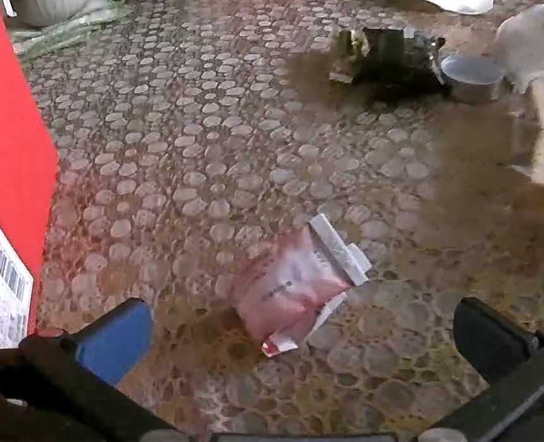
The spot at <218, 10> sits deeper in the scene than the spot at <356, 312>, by 23.4 cm.
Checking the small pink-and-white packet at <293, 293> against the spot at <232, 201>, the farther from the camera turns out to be the spot at <232, 201>.
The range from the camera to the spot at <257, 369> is 16.2 cm.
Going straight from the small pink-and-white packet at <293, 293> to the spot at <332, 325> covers 2.5 cm.
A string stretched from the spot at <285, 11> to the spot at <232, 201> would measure 24.1 cm.
